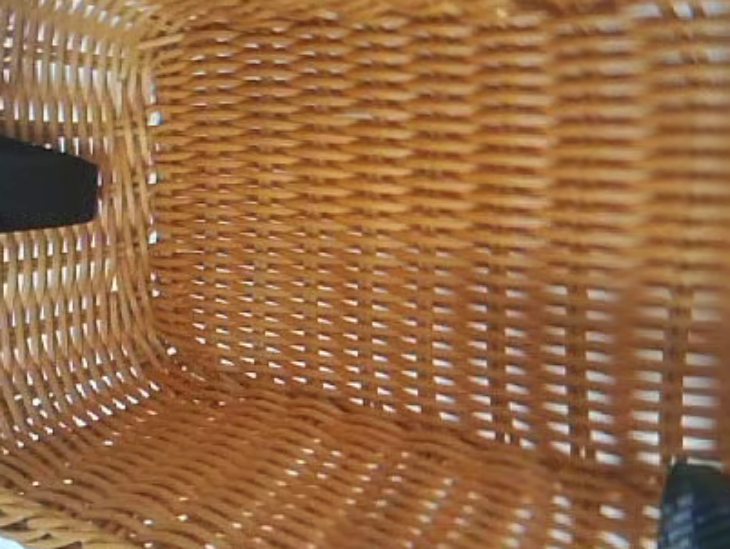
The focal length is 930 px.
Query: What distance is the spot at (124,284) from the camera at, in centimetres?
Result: Around 33 centimetres
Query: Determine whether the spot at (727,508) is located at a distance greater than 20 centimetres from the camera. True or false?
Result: False
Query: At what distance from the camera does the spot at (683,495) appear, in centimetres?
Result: Around 12 centimetres
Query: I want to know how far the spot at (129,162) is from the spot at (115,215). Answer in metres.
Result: Around 0.02 metres
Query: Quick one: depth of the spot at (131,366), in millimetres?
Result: Around 326 millimetres
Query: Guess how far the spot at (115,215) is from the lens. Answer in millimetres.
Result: Around 325 millimetres
